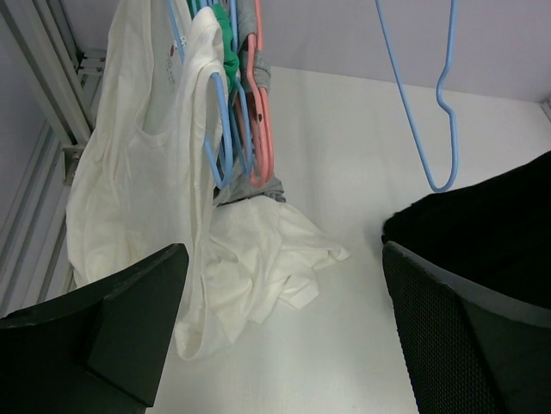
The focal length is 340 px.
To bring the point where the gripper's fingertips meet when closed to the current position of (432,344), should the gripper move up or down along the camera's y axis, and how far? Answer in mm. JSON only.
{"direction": "down", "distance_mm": 21}

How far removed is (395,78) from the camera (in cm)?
77.9

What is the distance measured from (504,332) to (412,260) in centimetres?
5.2

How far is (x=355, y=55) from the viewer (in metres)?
0.725

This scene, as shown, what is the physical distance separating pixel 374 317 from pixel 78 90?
1.656 feet

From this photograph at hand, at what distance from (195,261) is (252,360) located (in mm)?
221

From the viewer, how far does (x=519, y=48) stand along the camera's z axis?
725mm

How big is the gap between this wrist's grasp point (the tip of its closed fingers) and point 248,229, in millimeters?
333

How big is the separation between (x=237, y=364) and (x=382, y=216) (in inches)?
13.41

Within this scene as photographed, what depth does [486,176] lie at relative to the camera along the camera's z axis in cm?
69.6

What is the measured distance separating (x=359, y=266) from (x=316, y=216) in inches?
4.18

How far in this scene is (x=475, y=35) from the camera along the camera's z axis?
2.277ft

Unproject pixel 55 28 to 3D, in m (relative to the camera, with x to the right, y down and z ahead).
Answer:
(-0.233, -0.185, 0.346)

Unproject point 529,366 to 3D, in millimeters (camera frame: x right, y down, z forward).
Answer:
(44, 28, 59)

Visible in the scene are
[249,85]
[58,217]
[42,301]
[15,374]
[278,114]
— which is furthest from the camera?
[278,114]

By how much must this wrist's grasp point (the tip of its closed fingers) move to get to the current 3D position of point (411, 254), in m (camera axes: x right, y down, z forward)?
(0.048, -0.002, -0.025)

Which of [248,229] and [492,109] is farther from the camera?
[492,109]

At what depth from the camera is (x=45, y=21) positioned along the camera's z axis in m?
0.328

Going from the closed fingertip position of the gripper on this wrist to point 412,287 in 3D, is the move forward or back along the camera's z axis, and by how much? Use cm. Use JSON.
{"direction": "back", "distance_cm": 3.6}

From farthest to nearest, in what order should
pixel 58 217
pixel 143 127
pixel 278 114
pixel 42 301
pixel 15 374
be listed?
pixel 278 114 → pixel 58 217 → pixel 42 301 → pixel 143 127 → pixel 15 374

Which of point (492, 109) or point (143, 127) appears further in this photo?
point (492, 109)

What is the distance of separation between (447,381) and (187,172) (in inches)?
7.09

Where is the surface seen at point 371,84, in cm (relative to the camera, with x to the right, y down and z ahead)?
(21.0, -28.1, 76.9)

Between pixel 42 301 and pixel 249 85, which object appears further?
pixel 42 301

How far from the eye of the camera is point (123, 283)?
0.097 metres

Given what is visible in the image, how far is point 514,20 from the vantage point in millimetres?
668

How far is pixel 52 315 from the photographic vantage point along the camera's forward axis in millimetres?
72
